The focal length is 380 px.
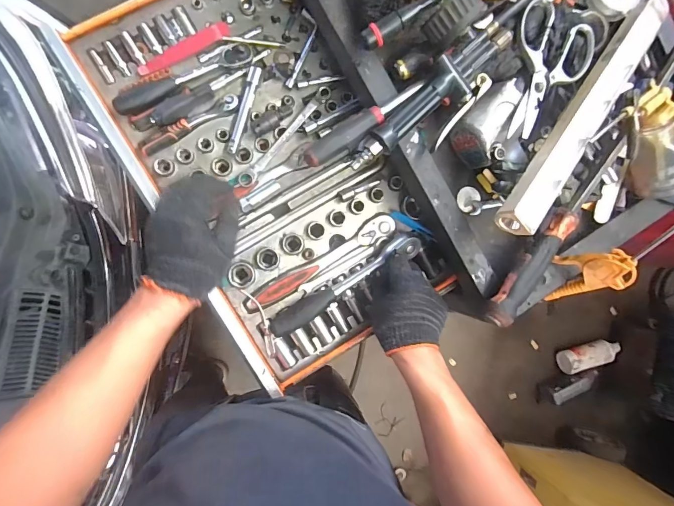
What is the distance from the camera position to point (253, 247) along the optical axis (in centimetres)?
56.3

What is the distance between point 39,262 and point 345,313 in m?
0.582

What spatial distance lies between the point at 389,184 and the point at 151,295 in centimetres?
36.4

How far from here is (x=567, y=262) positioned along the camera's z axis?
513 millimetres

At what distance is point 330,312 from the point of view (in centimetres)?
58.6

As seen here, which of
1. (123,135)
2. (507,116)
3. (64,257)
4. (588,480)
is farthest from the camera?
(588,480)

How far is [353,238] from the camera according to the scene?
588 mm

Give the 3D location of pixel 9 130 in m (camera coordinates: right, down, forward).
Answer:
(-0.560, -0.208, 0.672)

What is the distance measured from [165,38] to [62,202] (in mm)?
377

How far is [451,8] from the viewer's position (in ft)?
1.446

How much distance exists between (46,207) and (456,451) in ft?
2.523

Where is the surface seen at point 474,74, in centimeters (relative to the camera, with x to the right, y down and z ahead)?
(17.0, -22.0, 47.9)

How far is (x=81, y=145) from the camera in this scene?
735mm

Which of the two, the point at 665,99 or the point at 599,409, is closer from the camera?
the point at 665,99

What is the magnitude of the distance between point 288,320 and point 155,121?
1.061 feet

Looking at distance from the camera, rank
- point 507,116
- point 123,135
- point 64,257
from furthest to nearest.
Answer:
1. point 64,257
2. point 123,135
3. point 507,116

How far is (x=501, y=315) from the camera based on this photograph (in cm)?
48.6

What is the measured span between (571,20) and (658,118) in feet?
0.568

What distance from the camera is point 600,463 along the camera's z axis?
1.438 m

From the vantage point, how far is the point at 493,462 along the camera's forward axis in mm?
427

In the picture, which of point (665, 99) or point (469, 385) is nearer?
point (665, 99)

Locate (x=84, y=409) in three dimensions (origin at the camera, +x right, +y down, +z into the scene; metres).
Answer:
(-0.231, 0.144, 0.350)

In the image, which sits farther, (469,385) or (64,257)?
(469,385)
